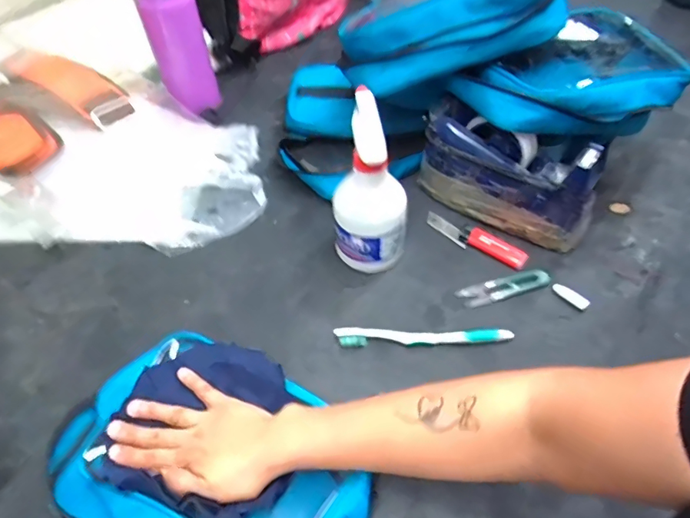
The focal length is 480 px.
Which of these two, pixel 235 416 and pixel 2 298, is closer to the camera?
pixel 235 416

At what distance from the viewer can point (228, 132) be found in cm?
68.5

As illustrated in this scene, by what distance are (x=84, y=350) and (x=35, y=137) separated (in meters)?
0.284

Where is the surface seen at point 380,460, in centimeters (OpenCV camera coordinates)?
(2.6, 15.0, 35.7)

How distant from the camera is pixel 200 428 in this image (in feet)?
1.391

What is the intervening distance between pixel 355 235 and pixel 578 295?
249 mm

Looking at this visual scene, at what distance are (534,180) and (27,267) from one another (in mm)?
599

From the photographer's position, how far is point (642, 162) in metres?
0.673

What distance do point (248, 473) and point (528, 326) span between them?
31.3 cm

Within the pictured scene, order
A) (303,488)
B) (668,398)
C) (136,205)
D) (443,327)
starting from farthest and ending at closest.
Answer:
(136,205)
(443,327)
(303,488)
(668,398)

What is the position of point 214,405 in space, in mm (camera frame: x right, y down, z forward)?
(-121, 136, 445)

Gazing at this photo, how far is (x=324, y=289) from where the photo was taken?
0.539 meters

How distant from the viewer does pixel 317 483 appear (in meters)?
0.394

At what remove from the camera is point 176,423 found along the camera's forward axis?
44.2 cm

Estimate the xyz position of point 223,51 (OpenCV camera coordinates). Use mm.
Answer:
(-207, -352, 819)

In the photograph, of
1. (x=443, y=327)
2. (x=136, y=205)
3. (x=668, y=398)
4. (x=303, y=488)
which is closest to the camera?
(x=668, y=398)

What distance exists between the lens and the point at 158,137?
0.631 metres

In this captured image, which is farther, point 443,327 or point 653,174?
point 653,174

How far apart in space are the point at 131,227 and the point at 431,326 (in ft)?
1.275

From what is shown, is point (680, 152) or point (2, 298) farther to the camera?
point (680, 152)

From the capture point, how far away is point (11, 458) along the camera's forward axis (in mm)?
447

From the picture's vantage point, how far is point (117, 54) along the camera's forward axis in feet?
2.518

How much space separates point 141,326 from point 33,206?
20.9cm
